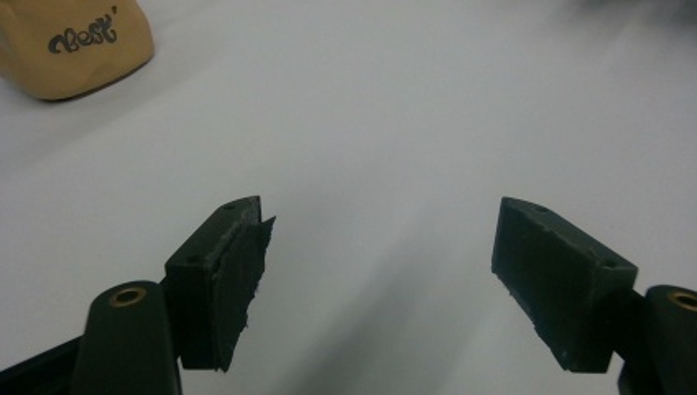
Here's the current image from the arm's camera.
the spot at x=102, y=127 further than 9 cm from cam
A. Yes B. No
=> A. Yes
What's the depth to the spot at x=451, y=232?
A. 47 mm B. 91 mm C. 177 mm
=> C. 177 mm
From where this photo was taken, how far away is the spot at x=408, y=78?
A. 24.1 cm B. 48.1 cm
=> A. 24.1 cm
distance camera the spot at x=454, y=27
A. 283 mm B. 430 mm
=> A. 283 mm
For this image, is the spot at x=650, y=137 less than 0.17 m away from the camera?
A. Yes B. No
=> B. No
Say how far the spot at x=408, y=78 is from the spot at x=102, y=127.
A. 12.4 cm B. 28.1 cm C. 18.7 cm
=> C. 18.7 cm
